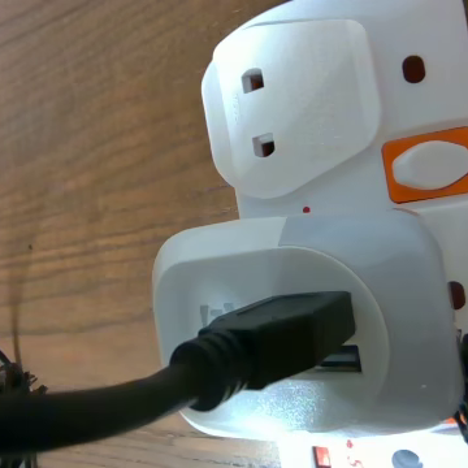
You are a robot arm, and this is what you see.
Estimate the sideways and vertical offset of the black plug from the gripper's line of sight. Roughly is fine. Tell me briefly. 0.01 meters to the right and 0.04 meters up, roughly.
